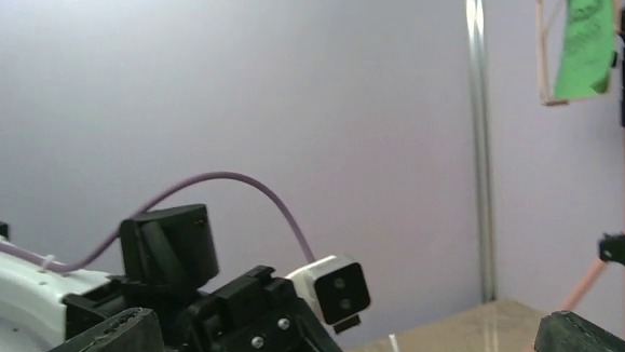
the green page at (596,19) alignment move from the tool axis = Right 182 millimeters; up 48 millimeters
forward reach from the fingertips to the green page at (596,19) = 265 millimeters
